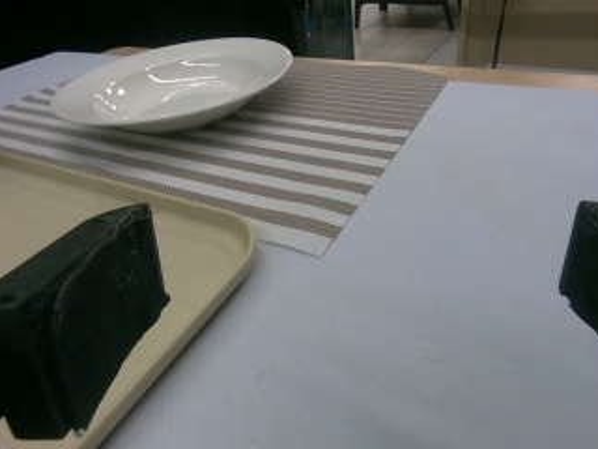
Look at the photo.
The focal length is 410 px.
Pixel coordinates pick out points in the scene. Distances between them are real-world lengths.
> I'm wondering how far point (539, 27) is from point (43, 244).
1430 millimetres.
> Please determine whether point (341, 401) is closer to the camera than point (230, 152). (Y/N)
Y.
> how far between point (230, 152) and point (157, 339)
173 millimetres.
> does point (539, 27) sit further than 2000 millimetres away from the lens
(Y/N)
N.
